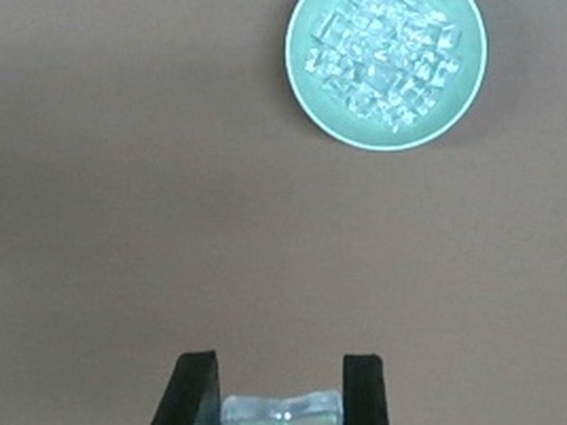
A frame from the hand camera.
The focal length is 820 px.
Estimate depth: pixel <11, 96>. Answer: 0.624 meters.
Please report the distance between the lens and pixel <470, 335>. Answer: 0.655 meters.
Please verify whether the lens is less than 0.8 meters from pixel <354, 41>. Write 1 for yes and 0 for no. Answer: 1
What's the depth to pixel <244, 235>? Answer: 0.644 meters.
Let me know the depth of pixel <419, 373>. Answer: 0.668 meters.
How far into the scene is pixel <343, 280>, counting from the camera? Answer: 0.649 meters.
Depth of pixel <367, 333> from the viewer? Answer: 0.661 meters.
